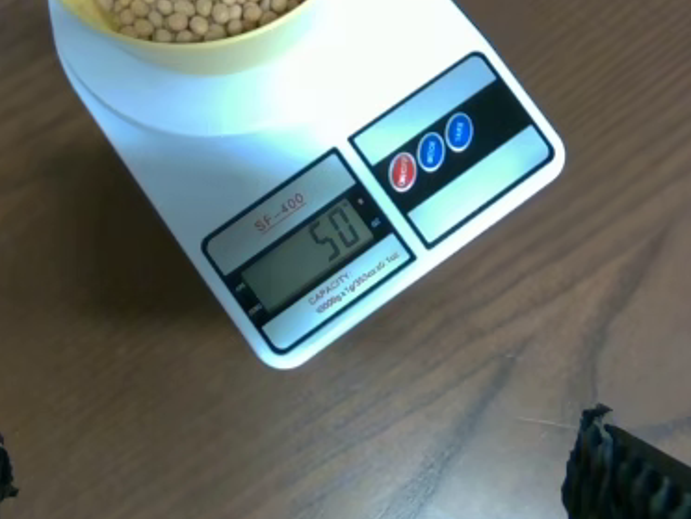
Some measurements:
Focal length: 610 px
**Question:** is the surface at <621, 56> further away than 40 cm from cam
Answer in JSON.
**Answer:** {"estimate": false}

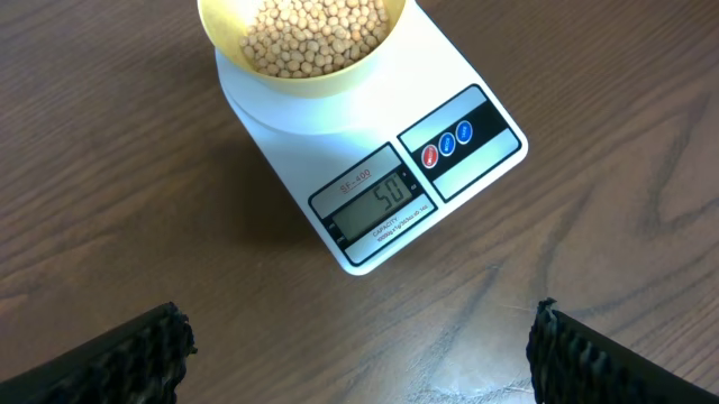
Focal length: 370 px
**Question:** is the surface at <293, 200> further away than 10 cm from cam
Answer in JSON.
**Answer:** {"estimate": true}

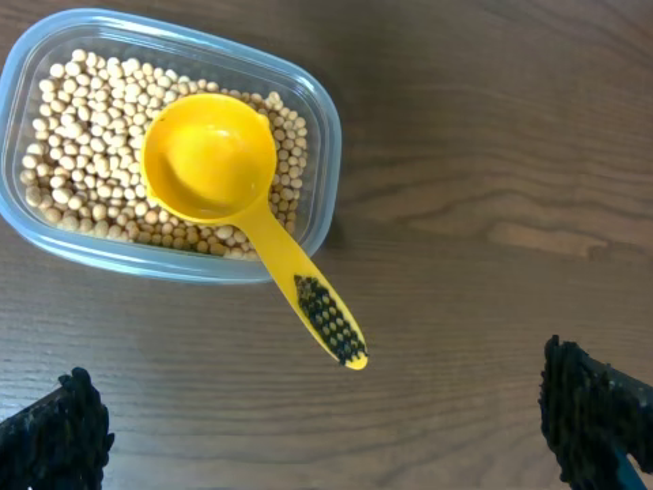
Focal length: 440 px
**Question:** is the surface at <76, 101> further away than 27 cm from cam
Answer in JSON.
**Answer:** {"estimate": false}

